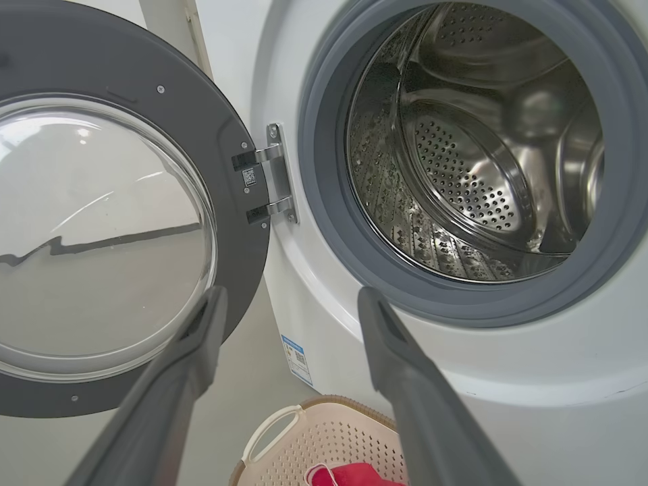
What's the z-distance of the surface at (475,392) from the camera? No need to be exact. 36 cm
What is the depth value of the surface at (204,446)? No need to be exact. 56 cm
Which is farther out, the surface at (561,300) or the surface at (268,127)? the surface at (268,127)
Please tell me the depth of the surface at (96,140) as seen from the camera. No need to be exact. 29 cm
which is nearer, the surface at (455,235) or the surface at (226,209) the surface at (226,209)
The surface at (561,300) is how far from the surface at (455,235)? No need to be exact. 35 cm
